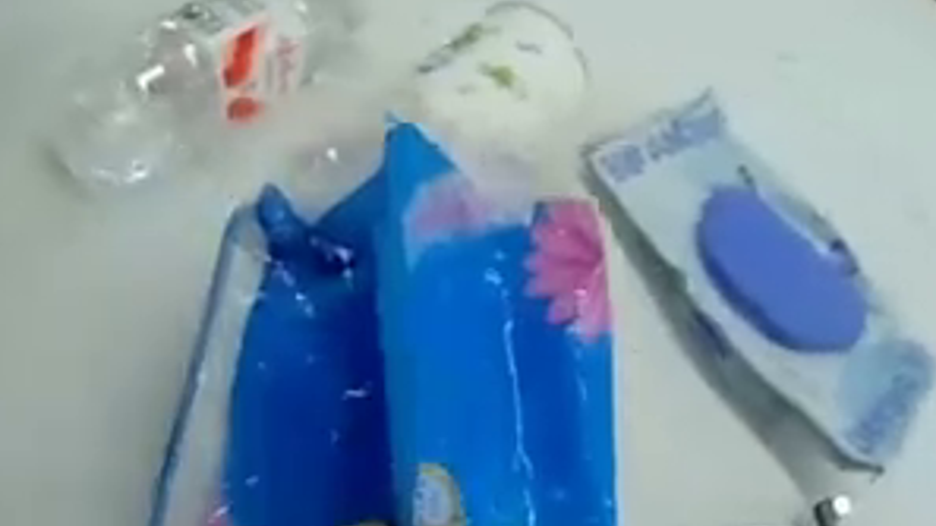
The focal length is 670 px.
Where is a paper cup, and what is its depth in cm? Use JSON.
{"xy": [499, 89], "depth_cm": 27.2}
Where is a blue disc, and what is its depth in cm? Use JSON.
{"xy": [795, 288], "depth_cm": 28.2}
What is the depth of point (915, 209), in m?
0.372
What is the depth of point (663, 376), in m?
0.263
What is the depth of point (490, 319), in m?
0.146
